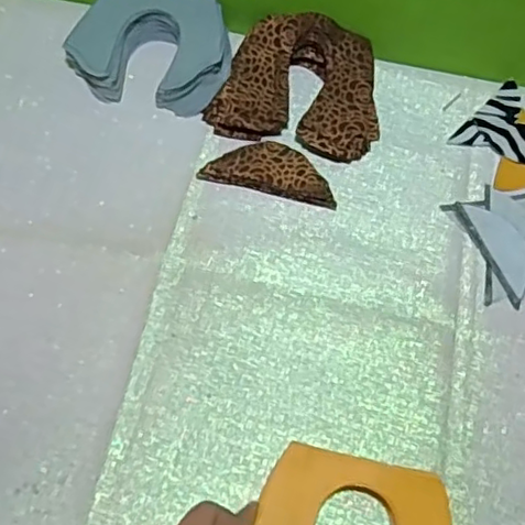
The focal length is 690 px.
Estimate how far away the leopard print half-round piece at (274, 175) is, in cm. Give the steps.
Edge pixels: (197, 171), (336, 204)
Actual span ≈ 13.6 cm
Apparent span = √((336 - 197)² + (204 - 171)²) = 143 px
Depth = focal length × actual span / apparent span = 690 × 13.6 / 143 = 65.6 cm
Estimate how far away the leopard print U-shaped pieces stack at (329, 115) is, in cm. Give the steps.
Edge pixels: (202, 111), (376, 111)
Actual span ≈ 17.5 cm
Apparent span = 376 - 202 = 174 px
Depth = focal length × actual span / apparent span = 690 × 17.5 / 174 = 69.4 cm
